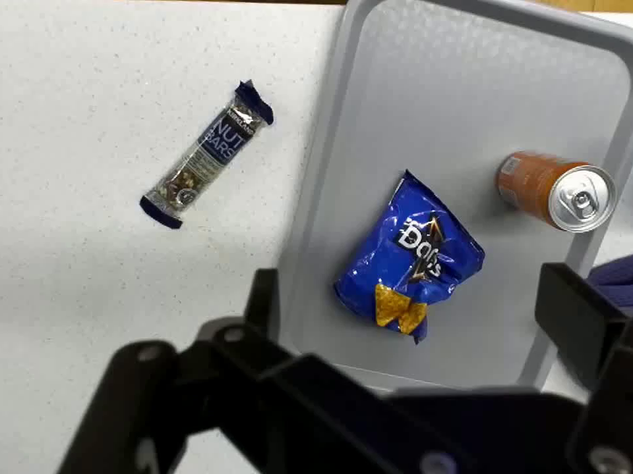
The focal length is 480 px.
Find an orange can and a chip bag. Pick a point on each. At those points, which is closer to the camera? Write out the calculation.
Orange can: at (561, 189), depth ~ 37.7 cm
Chip bag: at (417, 255), depth ~ 44.9 cm
Comparison: 37.7 < 44.9
Answer: orange can
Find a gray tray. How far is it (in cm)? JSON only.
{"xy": [470, 79], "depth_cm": 45.3}
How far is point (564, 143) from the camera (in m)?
0.471
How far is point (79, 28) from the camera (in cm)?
43.5
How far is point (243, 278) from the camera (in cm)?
50.1
